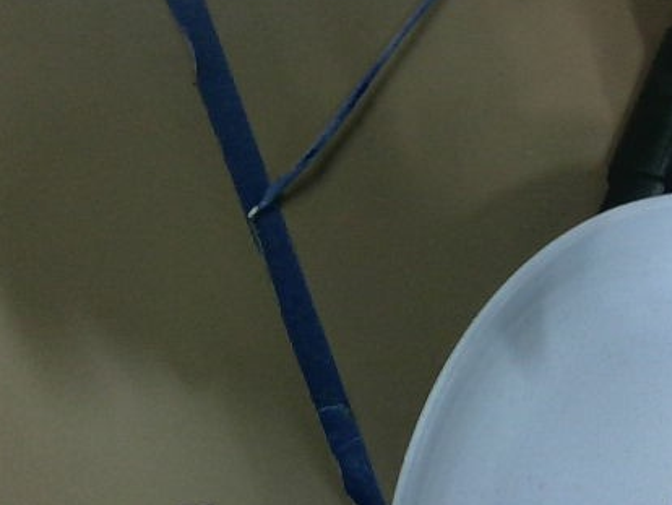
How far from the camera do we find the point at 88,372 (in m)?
0.215

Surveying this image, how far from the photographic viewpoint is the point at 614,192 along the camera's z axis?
22.6 centimetres

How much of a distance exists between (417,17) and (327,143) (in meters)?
0.046

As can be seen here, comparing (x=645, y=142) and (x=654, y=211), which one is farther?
(x=645, y=142)

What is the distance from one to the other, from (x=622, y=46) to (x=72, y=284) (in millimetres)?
177

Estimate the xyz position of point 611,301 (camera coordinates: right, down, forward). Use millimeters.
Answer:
(78, 14, 208)

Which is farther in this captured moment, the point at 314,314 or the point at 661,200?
the point at 314,314

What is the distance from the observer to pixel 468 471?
204 millimetres

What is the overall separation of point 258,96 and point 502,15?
77 millimetres

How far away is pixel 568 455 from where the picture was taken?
21.3 cm

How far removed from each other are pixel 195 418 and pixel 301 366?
0.034 meters

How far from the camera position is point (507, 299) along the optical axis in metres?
0.192

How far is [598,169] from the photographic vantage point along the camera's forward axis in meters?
0.231

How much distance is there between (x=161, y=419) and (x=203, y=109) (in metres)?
0.089

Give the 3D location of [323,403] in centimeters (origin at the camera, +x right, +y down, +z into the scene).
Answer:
(-0.4, 4.5, 22.5)

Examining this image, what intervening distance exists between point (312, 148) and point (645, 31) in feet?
0.362

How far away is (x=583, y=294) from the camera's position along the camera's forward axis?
205 mm

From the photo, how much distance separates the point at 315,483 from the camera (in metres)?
0.227

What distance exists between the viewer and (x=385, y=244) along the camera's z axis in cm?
22.4

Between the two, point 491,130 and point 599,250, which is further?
point 491,130

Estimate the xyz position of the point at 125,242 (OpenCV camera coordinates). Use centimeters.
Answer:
(-5.8, -0.3, 21.4)
